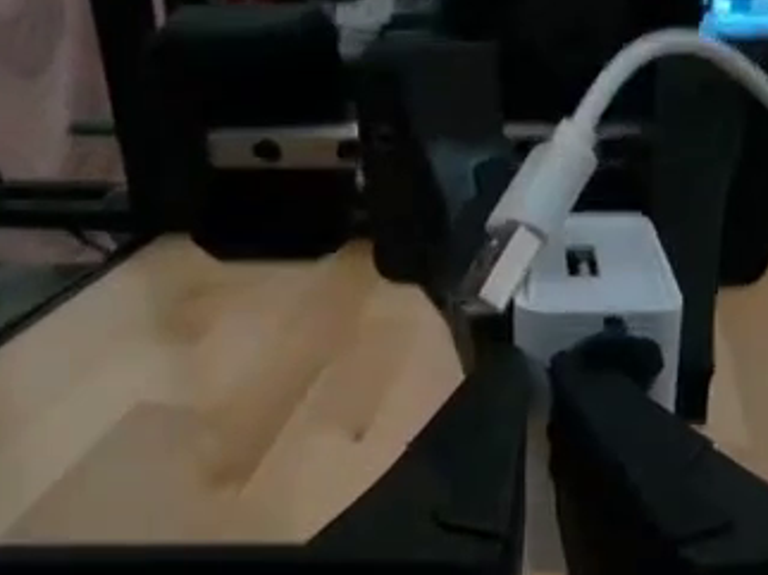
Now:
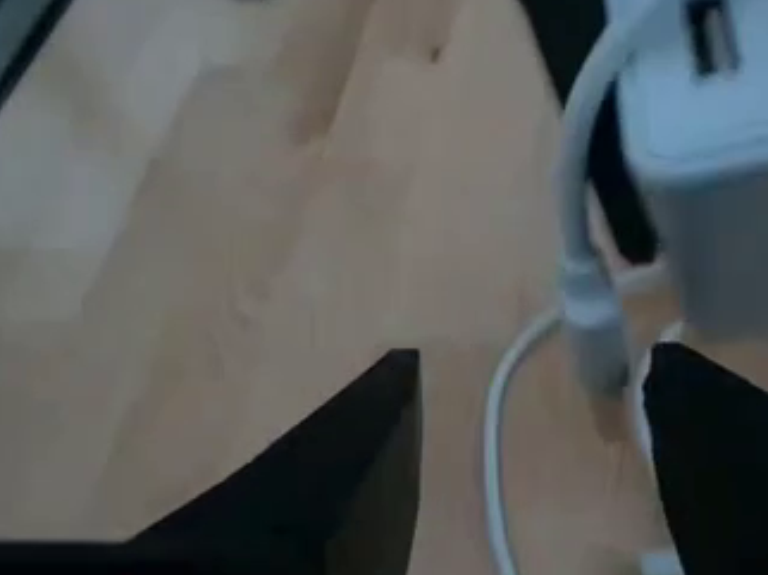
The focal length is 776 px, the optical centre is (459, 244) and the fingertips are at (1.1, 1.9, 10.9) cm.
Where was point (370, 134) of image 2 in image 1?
[290, 491]
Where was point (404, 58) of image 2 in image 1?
[330, 434]
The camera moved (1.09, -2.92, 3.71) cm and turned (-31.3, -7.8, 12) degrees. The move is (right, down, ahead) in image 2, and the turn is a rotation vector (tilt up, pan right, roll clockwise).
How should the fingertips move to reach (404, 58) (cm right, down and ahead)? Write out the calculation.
In image 1: (330, 434)
Lens distortion: small
Without the rotation = (330, 434) rotated by (31.3, 7.8, -12) degrees = (435, 13)
Disparity in y = 13 − 58 = -45 px
Pixels from centre = 13 − 244 = -231 px
Depth = (focal length × move down − pixels from centre × move ahead) / disparity = (776 × (-2.92) − (-231) × 3.71) / (-45) = (-2265.92 − (-857.01)) / (-45) = -1408.91 / (-45) = 31.3 cm
Right of the camera = (x − centre x) × depth / focal length = (404 − 459) × 31.3 / 776 = -2.2 cm
Down from the camera = (y − centre y) × depth / focal length = (58 − 244) × 31.3 / 776 = -7.5 cm
From the fingertips = (right, down, depth) − fingertips = (-2.2, -7.5, 31.3) − (1.1, 1.9, 10.9) = (-3.3, -9.4, 20.4) cm
Is that point where the fingertips would close? no
